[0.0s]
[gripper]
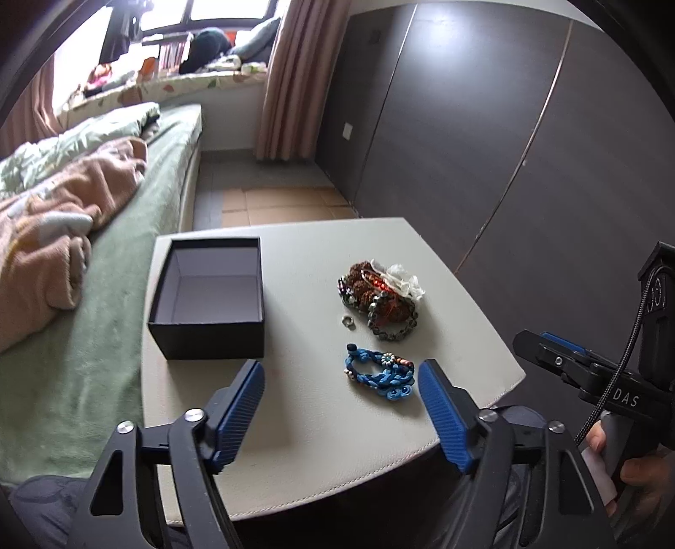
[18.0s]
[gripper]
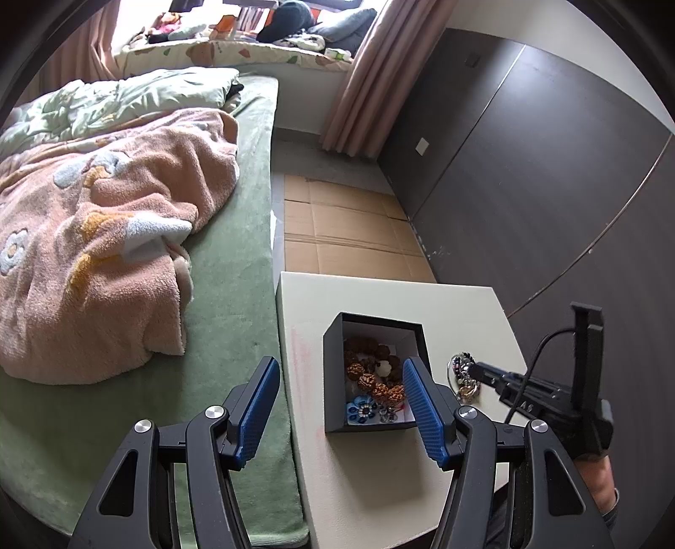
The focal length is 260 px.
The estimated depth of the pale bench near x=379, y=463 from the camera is nine inches.
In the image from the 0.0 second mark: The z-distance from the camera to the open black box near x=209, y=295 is ten inches.
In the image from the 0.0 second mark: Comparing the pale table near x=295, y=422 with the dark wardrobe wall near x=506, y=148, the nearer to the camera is the pale table.
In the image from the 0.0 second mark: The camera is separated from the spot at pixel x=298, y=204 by fifty inches.
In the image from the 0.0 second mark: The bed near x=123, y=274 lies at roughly ten inches from the camera.
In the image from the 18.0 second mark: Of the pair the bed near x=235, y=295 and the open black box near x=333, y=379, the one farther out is the bed.
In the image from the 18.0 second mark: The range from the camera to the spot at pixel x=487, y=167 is thirty-two inches.
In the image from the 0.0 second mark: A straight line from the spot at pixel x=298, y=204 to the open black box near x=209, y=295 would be forty-three inches long.
